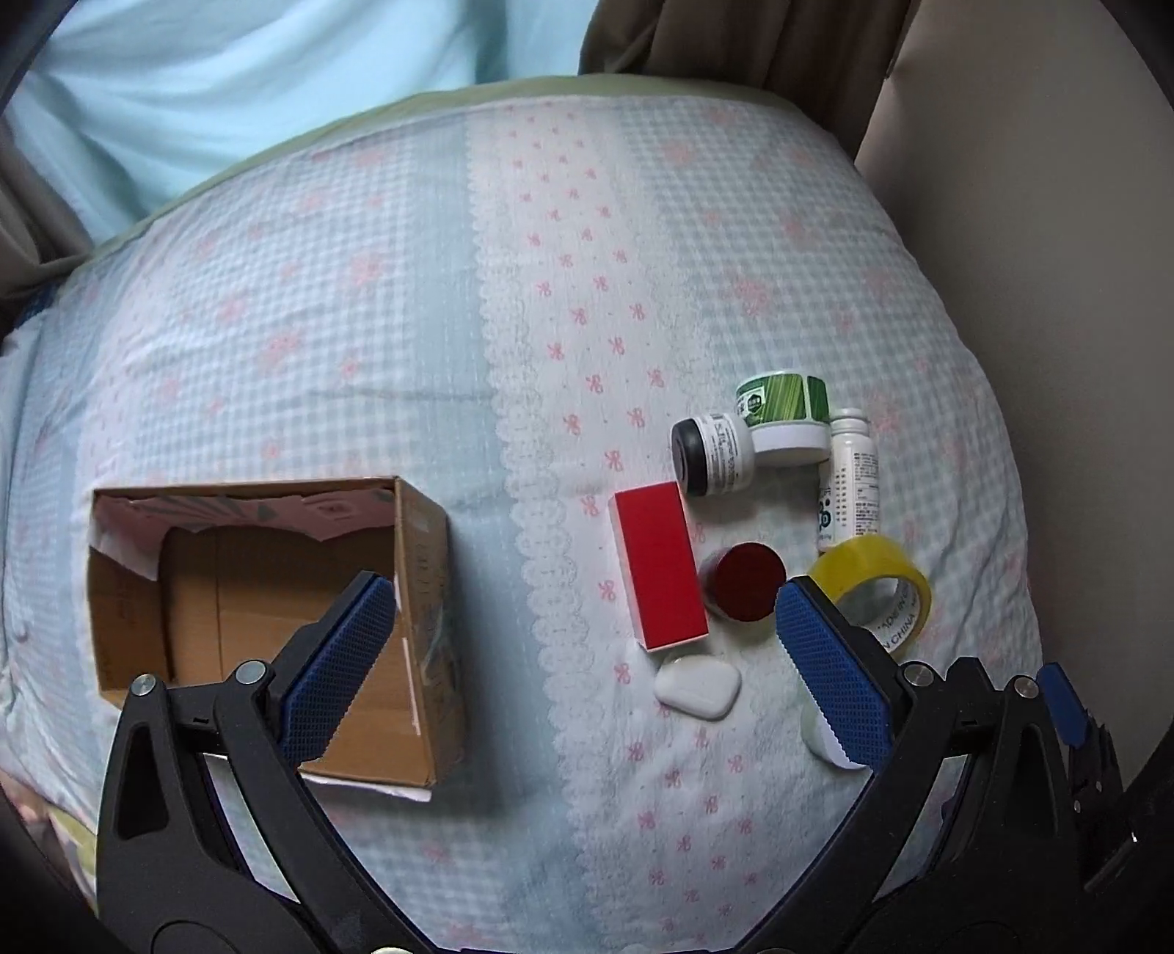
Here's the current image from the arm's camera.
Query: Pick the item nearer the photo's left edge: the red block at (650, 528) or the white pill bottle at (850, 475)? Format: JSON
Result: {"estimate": "the red block"}
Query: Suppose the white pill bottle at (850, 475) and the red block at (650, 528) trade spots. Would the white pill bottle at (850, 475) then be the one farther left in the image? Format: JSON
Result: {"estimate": "yes"}
